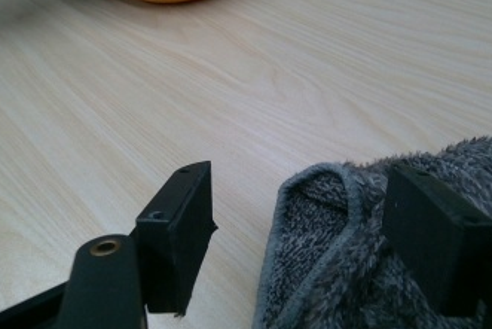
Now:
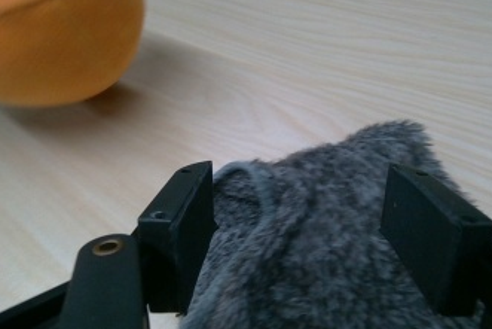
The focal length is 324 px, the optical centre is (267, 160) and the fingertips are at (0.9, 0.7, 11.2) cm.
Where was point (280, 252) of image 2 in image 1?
[372, 270]
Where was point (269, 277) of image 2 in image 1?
[359, 297]
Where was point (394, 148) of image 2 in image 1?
out of view
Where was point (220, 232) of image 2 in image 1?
[295, 237]
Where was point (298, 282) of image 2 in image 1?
[395, 308]
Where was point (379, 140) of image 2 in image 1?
[490, 157]
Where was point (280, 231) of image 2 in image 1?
[374, 247]
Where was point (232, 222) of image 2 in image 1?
[308, 226]
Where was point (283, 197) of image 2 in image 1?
[375, 208]
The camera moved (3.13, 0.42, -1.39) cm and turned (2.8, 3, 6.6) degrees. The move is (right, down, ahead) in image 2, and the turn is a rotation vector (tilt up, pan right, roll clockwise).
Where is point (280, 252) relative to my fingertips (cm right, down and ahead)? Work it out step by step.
Match in image 1: (372, 270)
Lens distortion: small
Without the rotation = (372, 270) rotated by (-2.8, -3, -6.6) degrees = (368, 274)
Shift in x = 368 - 280 = 88 px
Pixels from centre = 368 - 267 = 101 px
Depth = (focal length · move right - pixels from centre · move ahead) / shift = (324 · 3.13 - 101 · (-1.39)) / 88 = (1014.12 - (-140.39)) / 88 = 1154.51 / 88 = 13.1 cm
Right of the camera = (x - centre x) · depth / focal length = (280 - 267) · 13.1 / 324 = 0.5 cm
Down from the camera = (y - centre y) · depth / focal length = (252 - 160) · 13.1 / 324 = 3.7 cm
Offset = (right, down, depth) - fingertips = (0.5, 3.7, 13.1) - (0.9, 0.7, 11.2) = (-0.4, 3.0, 1.9) cm
If I closed now, would that point be between the fingertips? no
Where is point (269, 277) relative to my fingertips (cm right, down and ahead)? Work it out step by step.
Match in image 1: (359, 297)
Lens distortion: small
Without the rotation = (359, 297) rotated by (-2.8, -3, -6.6) degrees = (359, 303)
Shift in x = 359 - 269 = 90 px
Pixels from centre = 359 - 267 = 92 px
Depth = (focal length · move right - pixels from centre · move ahead) / shift = (324 · 3.13 - 92 · (-1.39)) / 90 = (1014.12 - (-127.88)) / 90 = 1142 / 90 = 12.7 cm
Right of the camera = (x - centre x) · depth / focal length = (269 - 267) · 12.7 / 324 = 0.1 cm
Down from the camera = (y - centre y) · depth / focal length = (277 - 160) · 12.7 / 324 = 4.6 cm
Offset = (right, down, depth) - fingertips = (0.1, 4.6, 12.7) - (0.9, 0.7, 11.2) = (-0.8, 3.9, 1.5) cm
If I closed now, would that point be between the fingertips? no
